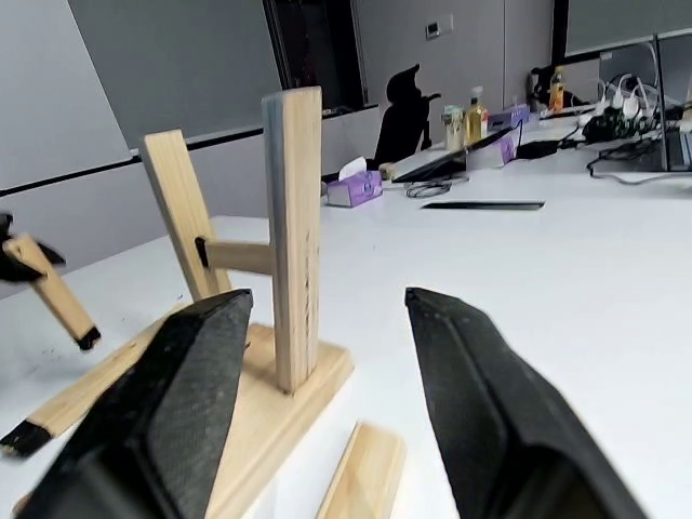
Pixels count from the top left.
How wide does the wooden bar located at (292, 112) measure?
It's about 3.5 cm across.
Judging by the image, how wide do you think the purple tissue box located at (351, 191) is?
6.7 cm or so.
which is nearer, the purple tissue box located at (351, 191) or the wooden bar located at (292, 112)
the wooden bar
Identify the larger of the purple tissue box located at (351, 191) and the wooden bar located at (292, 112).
The bigger one is the wooden bar.
